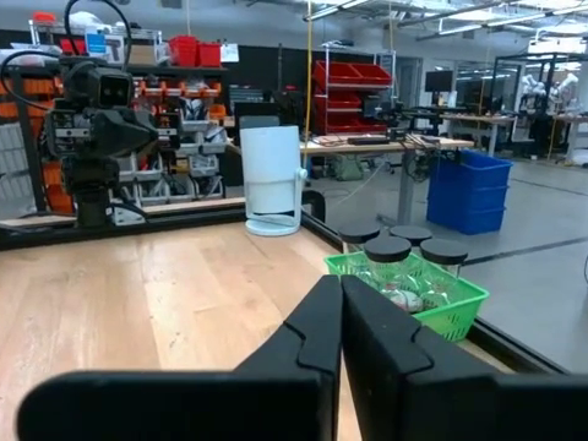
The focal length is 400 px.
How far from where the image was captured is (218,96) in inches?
88.24

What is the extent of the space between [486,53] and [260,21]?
9.533ft

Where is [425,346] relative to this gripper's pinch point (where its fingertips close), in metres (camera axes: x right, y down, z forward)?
(0.009, 0.002, -0.044)

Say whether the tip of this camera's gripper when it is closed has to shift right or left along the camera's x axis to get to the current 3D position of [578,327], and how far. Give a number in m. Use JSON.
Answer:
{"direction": "right", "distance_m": 1.301}

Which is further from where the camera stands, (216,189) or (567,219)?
(567,219)

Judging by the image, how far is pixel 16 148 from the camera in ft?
7.622

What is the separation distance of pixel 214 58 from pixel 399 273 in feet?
6.868

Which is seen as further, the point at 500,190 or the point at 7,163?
the point at 500,190

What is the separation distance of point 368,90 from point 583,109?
3000 mm

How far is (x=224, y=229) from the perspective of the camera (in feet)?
2.452

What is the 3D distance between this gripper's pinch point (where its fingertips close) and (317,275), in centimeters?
45.8

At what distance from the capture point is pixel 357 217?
10.507ft

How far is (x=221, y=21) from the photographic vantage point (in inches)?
165.64

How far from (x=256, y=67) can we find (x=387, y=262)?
3.749 m

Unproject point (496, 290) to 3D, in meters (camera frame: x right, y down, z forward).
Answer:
(1.099, 0.382, 2.127)

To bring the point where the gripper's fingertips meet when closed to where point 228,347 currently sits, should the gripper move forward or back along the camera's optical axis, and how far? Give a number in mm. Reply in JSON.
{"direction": "forward", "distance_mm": 292}

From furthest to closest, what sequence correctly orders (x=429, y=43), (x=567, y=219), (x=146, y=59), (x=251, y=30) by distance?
(x=429, y=43), (x=251, y=30), (x=567, y=219), (x=146, y=59)

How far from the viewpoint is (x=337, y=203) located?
3.564 metres

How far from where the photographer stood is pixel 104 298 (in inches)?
19.52

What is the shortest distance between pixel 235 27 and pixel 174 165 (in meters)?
2.669

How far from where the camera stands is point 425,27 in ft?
15.846

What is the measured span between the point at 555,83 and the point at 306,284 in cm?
572.5

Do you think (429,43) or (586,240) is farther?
(429,43)

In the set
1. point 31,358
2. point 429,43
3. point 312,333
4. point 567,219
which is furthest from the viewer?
point 429,43

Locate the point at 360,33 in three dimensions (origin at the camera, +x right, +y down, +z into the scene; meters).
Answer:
(0.809, -2.259, 4.795)

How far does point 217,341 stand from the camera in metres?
0.412

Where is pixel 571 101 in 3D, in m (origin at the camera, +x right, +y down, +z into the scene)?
(3.426, -1.475, 4.820)
